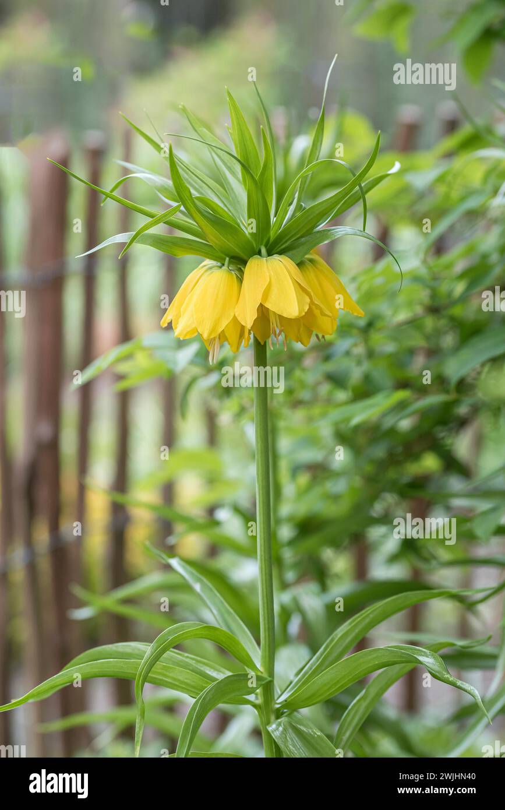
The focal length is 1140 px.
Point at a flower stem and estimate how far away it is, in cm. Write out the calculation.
Position in the image: (264, 544)
Edge pixels: (257, 340), (270, 755)
Size in the image = √((270 − 257)² + (755 − 340)²) = 415 px
True size ≈ 30.9 cm
Depth = focal length × true size / size in the image = 1140 × 30.9 / 415 = 84.9 cm
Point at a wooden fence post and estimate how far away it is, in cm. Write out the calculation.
Position in the image: (50, 381)
Edge pixels: (50, 138), (64, 751)
Size in the image = √((64 − 50)² + (751 − 138)²) = 613 px
True size ≈ 97.6 cm
Depth = focal length × true size / size in the image = 1140 × 97.6 / 613 = 181.5 cm
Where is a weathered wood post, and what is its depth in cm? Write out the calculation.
Position in the image: (122, 453)
Edge pixels: (118, 700), (126, 133)
Size in the image = √((126 − 118)² + (700 − 133)²) = 567 px
True size ≈ 101.4 cm
Depth = focal length × true size / size in the image = 1140 × 101.4 / 567 = 203.9 cm
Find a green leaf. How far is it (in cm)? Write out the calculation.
Position in the image: (364, 668)
Edge pixels: (278, 699), (444, 664)
Size in the image = √((444 − 278)² + (699 − 664)²) = 170 px
True size ≈ 12.7 cm
Depth = focal length × true size / size in the image = 1140 × 12.7 / 170 = 85.2 cm
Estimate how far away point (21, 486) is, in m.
1.804
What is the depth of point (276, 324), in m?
0.811
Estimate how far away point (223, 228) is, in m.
0.797
